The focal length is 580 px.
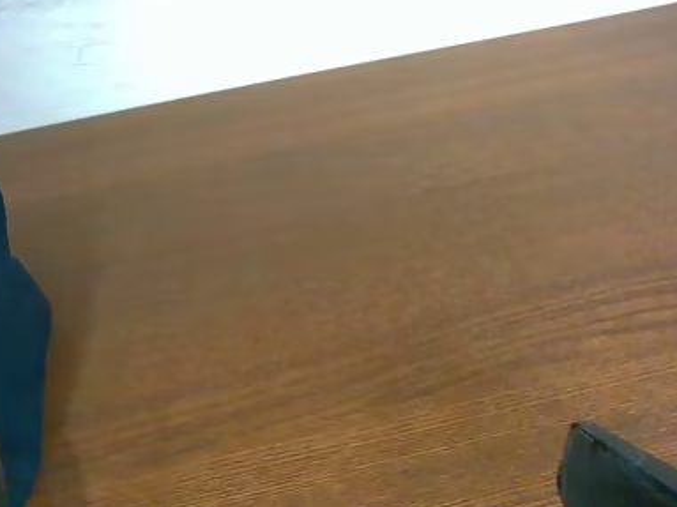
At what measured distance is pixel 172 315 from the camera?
338 millimetres

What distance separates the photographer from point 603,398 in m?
0.28

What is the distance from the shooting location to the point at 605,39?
2.006ft

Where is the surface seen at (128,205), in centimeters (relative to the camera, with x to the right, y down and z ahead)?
(-16.5, -3.7, 43.6)

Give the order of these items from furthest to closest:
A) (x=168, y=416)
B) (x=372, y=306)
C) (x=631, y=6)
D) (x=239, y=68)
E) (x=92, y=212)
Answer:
(x=631, y=6), (x=239, y=68), (x=92, y=212), (x=372, y=306), (x=168, y=416)

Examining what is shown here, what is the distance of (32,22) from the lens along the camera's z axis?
508mm

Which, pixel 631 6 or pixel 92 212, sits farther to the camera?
pixel 631 6

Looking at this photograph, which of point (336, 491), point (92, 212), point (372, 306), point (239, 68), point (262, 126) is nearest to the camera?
point (336, 491)

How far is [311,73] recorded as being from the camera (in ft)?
1.99

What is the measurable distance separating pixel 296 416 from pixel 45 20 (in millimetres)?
453

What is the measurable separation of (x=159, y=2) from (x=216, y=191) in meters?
0.22

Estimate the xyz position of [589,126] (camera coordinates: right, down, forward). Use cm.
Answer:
(19.9, -10.2, 47.7)

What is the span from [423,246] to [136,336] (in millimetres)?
186

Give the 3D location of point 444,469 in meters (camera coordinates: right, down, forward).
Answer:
(0.046, 0.095, 0.256)

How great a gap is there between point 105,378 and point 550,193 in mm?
313

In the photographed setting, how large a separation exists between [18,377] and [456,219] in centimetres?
28.0

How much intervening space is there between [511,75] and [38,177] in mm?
447

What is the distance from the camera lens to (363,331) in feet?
1.05

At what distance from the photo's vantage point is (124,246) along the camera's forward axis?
39.5cm

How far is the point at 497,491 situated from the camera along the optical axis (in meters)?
0.25

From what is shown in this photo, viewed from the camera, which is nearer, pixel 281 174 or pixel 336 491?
pixel 336 491

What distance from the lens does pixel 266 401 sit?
0.29 m
